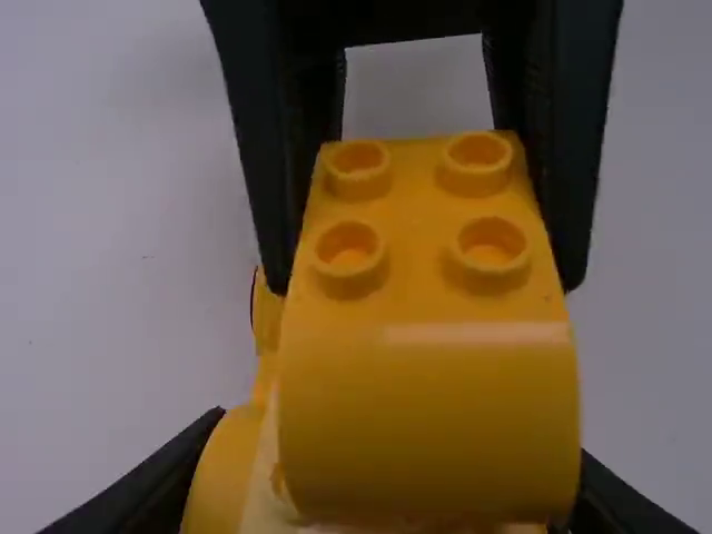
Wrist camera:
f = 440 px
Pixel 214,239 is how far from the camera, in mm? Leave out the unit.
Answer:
146
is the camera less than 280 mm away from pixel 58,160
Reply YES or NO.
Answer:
YES
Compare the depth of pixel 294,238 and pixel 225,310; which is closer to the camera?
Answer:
pixel 294,238
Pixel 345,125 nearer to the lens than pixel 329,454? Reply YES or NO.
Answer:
NO
